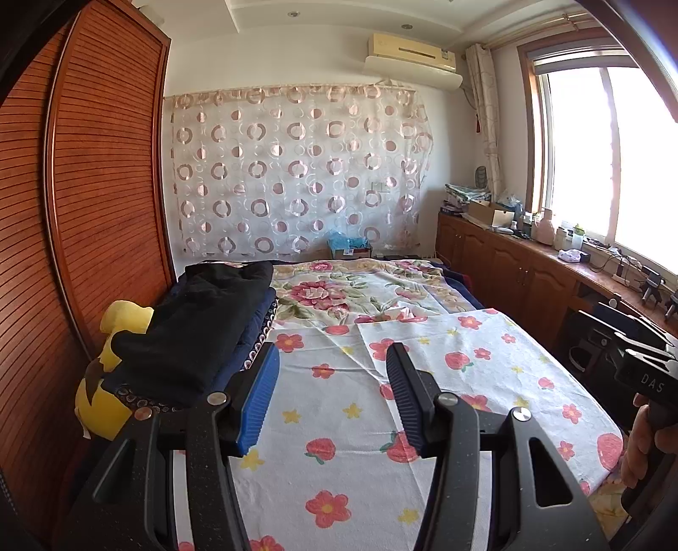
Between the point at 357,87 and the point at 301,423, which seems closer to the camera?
the point at 301,423

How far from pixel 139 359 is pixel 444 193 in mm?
2364

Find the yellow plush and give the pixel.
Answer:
(106, 399)

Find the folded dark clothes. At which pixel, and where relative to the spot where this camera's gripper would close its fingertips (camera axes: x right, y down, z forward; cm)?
(198, 331), offset (-15.6, 1.8, 14.4)

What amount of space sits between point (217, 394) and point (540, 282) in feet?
5.212

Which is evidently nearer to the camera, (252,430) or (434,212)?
(252,430)

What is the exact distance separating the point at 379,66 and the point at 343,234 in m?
1.429

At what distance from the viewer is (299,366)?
38.2cm

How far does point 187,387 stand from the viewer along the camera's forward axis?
0.228m

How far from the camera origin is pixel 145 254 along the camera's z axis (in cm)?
92.0

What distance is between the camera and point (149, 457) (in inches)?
1.83

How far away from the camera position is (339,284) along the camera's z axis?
1.253m

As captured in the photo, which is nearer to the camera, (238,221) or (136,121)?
(136,121)

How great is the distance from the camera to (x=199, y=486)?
4.1cm

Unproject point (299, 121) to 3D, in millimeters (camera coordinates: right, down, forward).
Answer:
(-253, -1244, 1696)

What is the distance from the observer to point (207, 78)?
1.421 metres

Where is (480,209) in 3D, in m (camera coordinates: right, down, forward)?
(1.066, -0.552, 1.624)

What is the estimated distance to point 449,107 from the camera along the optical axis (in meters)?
1.748

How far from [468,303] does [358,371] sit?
91.9 centimetres
